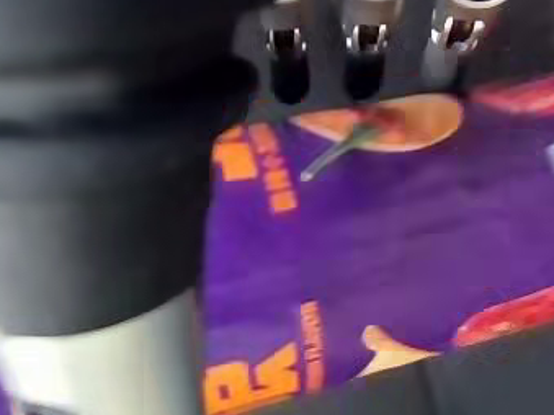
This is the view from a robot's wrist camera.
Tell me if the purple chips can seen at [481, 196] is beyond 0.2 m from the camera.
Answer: No
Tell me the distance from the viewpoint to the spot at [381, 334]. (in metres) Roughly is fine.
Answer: 0.10
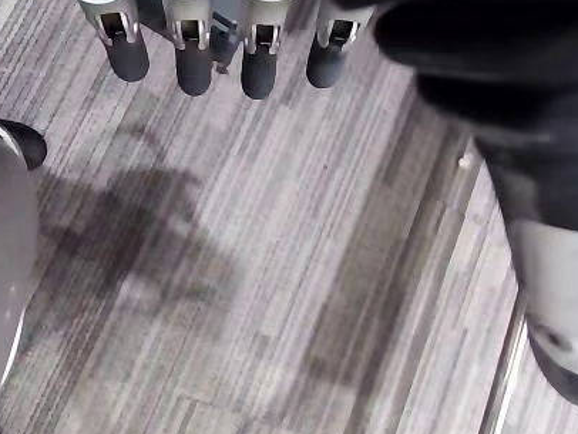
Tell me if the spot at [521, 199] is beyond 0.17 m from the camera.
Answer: No
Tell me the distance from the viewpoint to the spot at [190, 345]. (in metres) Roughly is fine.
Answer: 0.63
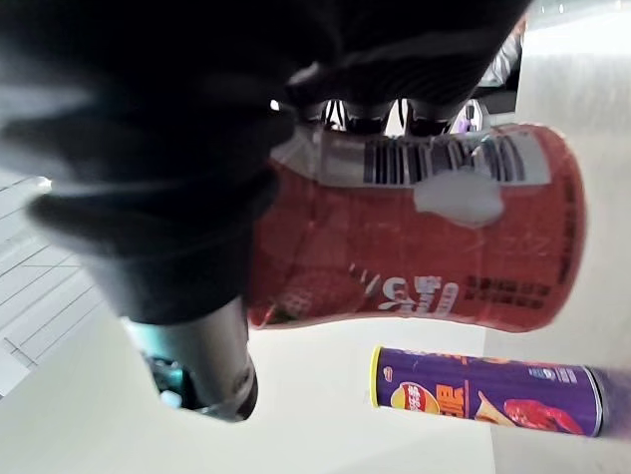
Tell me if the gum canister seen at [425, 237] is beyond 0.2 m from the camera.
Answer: No
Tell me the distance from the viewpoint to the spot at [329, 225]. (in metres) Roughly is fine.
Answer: 0.09
